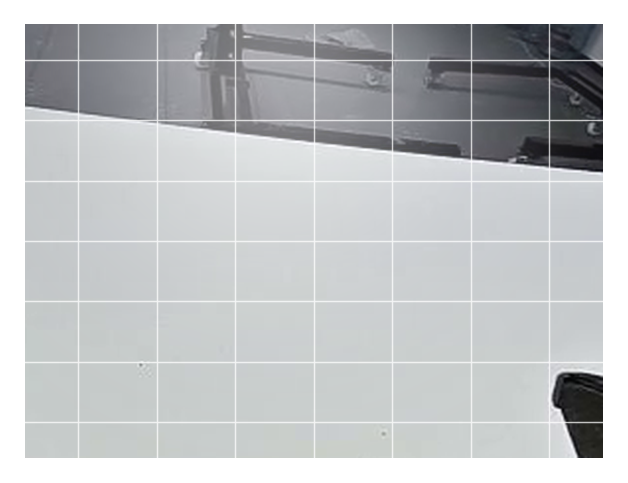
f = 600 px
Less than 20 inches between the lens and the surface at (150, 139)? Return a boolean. true
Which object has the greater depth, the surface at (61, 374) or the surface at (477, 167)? the surface at (477, 167)
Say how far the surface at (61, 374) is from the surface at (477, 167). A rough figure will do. around 14 inches
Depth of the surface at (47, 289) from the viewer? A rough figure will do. around 11 inches
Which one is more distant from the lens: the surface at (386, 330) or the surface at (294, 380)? the surface at (386, 330)
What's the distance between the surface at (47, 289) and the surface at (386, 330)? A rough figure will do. around 7 inches
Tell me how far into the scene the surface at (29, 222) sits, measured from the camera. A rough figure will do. around 12 inches
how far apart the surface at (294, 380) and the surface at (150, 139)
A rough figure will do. around 9 inches
